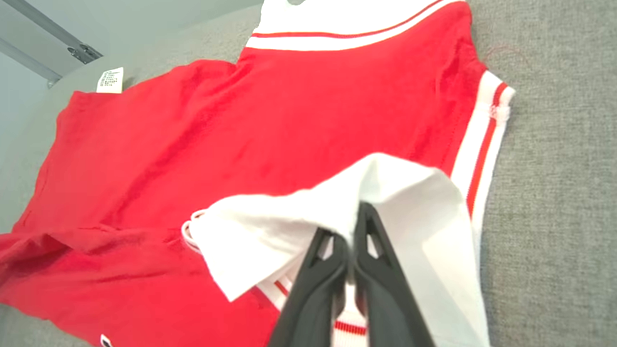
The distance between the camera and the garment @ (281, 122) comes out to 21.6 cm.
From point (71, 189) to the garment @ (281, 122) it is 22.7 cm.
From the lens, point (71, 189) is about 32.5 cm away.
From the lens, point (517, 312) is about 11.9 cm away.
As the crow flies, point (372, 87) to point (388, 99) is 1.3 cm.
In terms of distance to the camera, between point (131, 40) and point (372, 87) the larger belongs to point (131, 40).
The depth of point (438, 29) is 18.2 cm.
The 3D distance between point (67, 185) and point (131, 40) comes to 72.1 cm.
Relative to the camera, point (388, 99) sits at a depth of 18.0 cm.
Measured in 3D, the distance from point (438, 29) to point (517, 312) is 14.2 cm.
